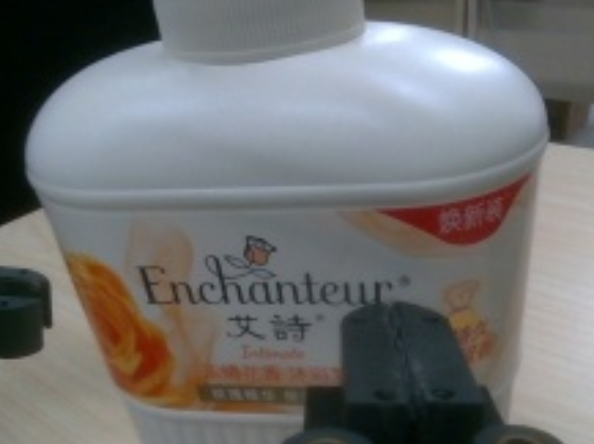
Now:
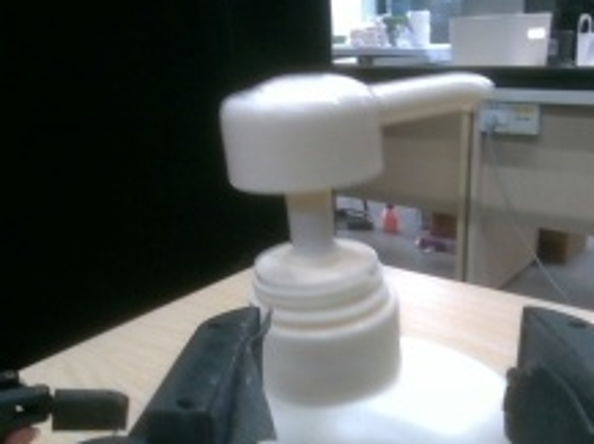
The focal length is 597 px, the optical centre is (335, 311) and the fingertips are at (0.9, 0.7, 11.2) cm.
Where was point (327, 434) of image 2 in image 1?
[248, 95]
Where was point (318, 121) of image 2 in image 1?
out of view
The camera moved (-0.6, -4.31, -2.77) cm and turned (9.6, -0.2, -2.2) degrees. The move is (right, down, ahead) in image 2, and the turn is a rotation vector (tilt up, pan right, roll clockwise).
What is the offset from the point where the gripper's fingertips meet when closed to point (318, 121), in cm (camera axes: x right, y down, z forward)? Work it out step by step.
Same point in image 1: out of view, so can't triangulate
Depth by eye ≈ 11.0 cm
Right of the camera = (x − centre x) × depth / focal length = (318 − 335) × 11.0 / 597 = -0.3 cm
Down from the camera = (y − centre y) × depth / focal length = (121 − 311) × 11.0 / 597 = -3.5 cm
From the fingertips = (right, down, depth) − fingertips = (-0.3, -3.5, 11.0) − (0.9, 0.7, 11.2) = (-1.2, -4.2, -0.2) cm
Would closing now pinch that exact spot? no
